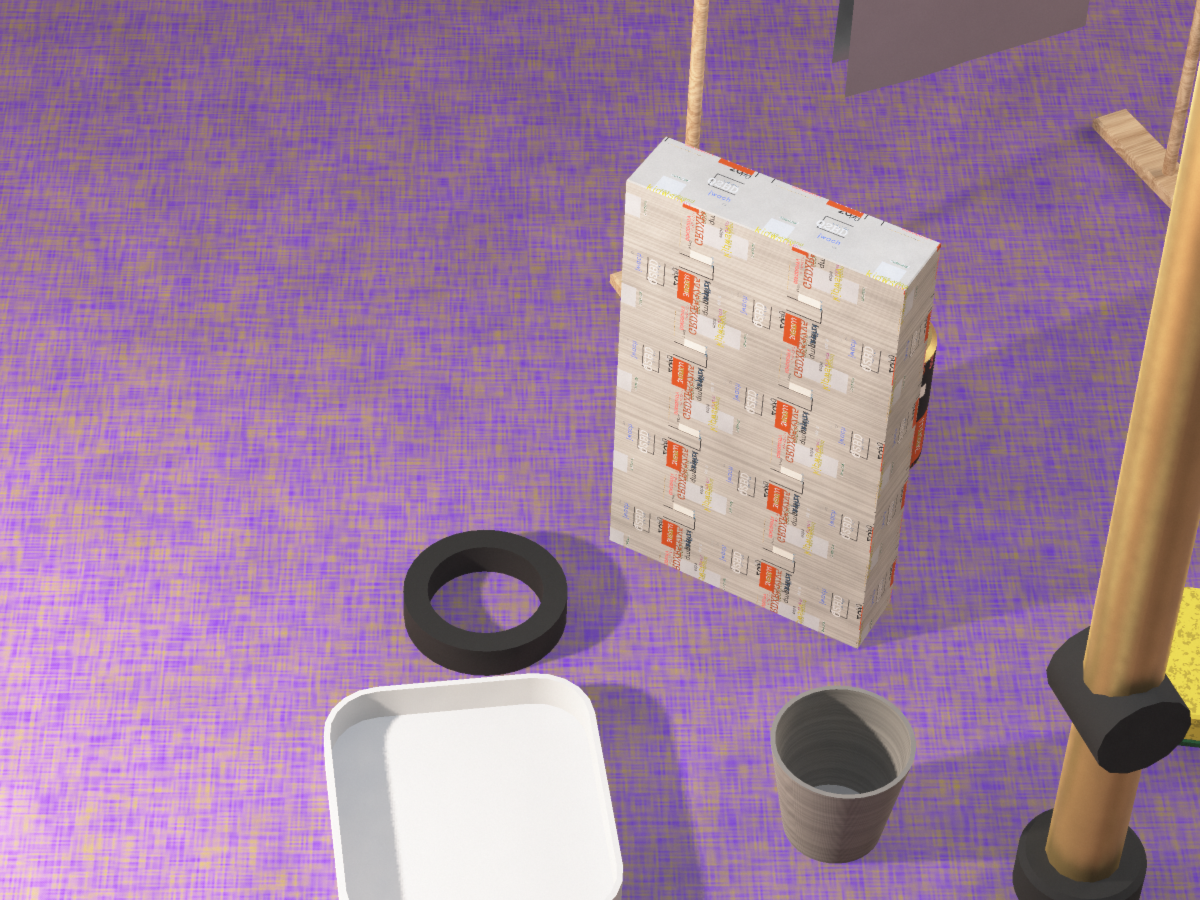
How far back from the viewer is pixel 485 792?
197.6cm

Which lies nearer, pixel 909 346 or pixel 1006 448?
pixel 909 346

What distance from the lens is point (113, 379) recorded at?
2232 mm

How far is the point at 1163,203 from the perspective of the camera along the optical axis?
2.40 meters

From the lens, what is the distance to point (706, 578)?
2.11 m

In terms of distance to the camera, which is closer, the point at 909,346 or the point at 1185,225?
the point at 1185,225

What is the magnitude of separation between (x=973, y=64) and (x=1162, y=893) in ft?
2.68

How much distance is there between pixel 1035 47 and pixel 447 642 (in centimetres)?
80.4

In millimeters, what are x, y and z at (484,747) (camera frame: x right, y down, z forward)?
(-73, 189, 2002)

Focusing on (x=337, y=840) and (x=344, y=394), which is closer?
(x=337, y=840)

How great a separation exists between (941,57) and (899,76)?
0.110 ft

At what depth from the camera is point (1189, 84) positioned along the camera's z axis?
234.3 centimetres

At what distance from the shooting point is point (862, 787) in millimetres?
1979

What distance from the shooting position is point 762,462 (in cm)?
200.6

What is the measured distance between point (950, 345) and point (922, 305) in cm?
39.3

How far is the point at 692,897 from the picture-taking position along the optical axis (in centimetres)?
192.8

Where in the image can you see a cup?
(839,761)

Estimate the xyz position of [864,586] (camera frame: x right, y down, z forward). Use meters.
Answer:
(0.170, 0.088, 2.030)
